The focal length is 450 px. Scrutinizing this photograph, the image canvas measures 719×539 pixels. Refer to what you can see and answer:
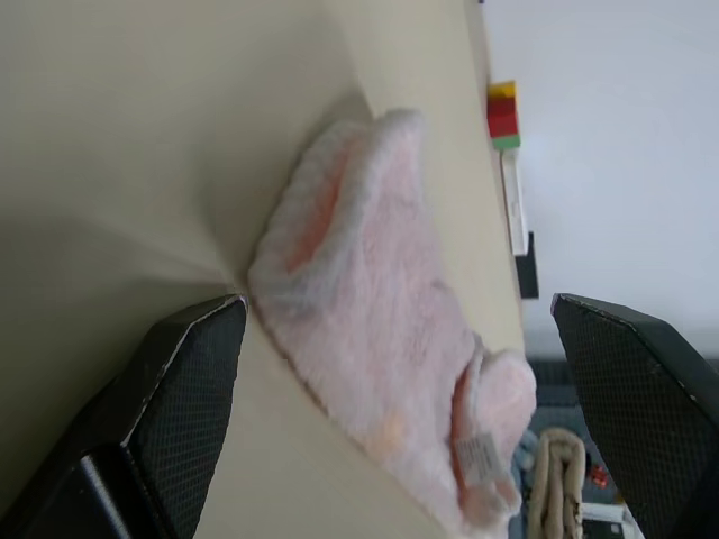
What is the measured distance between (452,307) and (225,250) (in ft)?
0.51

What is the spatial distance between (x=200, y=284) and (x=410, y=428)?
0.10 metres

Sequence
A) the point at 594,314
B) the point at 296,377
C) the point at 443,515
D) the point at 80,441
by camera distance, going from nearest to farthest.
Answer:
the point at 80,441, the point at 594,314, the point at 296,377, the point at 443,515

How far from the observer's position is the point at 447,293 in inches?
9.02

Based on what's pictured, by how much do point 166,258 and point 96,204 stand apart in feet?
0.05

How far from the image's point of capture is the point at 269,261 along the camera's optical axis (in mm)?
102

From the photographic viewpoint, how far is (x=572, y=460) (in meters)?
0.50

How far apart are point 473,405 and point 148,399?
21.2 cm

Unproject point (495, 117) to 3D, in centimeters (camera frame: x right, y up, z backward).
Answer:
(19.7, 22.2, -63.7)

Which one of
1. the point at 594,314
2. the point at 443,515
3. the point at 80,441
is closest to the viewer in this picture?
the point at 80,441

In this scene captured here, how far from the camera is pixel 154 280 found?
0.08m

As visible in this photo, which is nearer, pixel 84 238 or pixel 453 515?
pixel 84 238

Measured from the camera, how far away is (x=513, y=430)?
1.011ft

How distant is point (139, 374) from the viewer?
6.2cm

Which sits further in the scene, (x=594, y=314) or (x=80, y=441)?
(x=594, y=314)

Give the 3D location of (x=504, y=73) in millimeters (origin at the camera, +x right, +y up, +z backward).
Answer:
(240, 326, -726)

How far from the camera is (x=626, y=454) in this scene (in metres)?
0.07

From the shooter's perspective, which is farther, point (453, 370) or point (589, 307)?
point (453, 370)

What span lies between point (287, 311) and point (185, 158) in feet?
0.13

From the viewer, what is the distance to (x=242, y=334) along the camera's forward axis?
0.308 ft

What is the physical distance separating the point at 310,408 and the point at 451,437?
13.6 centimetres

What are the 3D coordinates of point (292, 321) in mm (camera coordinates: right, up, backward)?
(-16, -12, -105)

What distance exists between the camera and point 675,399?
6.2 centimetres
